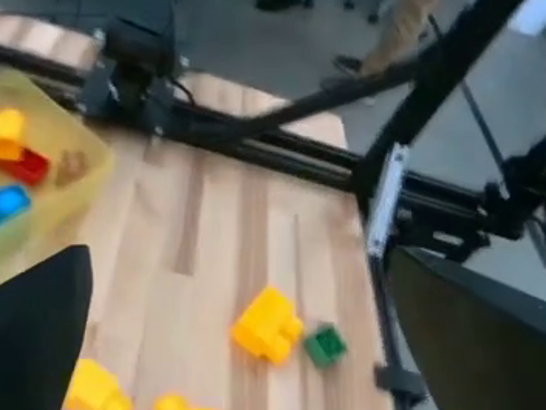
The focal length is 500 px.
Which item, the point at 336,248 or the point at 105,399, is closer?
the point at 105,399

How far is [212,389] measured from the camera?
1.589 ft

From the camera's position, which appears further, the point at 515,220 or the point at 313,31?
the point at 313,31

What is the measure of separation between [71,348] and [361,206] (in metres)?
0.691

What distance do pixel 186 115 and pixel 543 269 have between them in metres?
2.173

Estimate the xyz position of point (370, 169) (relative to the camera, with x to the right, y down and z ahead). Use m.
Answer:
(0.135, -0.051, 0.736)

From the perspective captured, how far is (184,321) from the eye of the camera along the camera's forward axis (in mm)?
518

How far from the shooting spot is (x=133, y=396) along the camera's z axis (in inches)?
17.63

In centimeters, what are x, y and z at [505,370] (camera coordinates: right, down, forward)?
(3.3, 2.4, 7.9)

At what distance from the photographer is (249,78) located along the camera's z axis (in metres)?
2.347

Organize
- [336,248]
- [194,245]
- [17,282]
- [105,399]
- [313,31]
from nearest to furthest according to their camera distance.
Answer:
[17,282] < [105,399] < [194,245] < [336,248] < [313,31]

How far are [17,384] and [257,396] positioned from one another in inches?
18.11

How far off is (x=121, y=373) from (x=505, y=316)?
1.440 feet

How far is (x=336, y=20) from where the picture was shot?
10.363ft

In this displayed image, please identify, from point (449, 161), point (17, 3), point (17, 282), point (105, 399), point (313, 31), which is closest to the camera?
point (17, 282)

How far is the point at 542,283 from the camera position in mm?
2335

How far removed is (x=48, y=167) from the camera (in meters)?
0.545

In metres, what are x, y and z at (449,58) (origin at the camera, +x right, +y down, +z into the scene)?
(0.199, -0.169, 0.599)

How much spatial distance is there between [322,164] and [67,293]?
2.279 feet

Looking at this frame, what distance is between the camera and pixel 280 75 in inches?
97.57

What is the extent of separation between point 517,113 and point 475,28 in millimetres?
3073

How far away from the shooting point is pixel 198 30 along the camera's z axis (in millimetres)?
2469

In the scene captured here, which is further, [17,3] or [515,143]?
[515,143]
